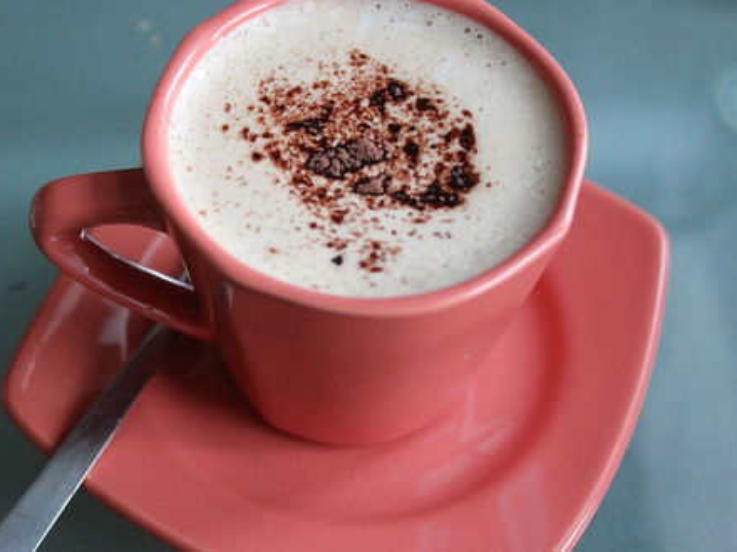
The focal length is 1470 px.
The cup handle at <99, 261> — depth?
11.7in
